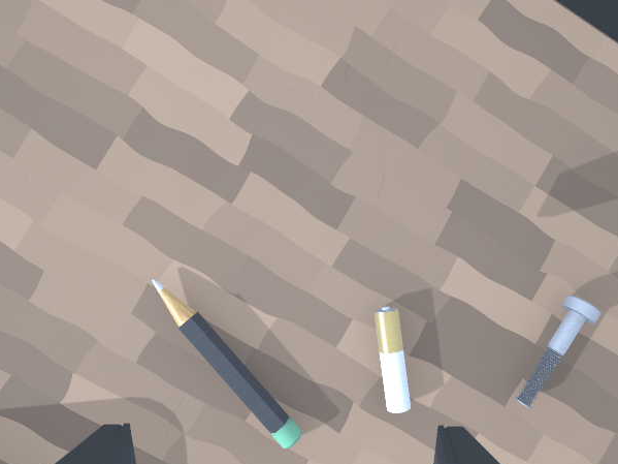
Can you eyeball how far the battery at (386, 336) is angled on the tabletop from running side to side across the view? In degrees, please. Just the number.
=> 82
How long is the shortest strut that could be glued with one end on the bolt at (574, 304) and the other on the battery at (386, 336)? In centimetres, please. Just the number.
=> 4.7
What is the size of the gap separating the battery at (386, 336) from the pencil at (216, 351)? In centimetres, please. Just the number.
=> 3.8
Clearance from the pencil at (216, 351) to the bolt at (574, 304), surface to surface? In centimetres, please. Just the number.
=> 9.5
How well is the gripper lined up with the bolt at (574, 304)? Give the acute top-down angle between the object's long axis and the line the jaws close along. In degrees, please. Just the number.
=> 58
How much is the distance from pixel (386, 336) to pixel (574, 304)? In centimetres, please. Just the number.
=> 8.3
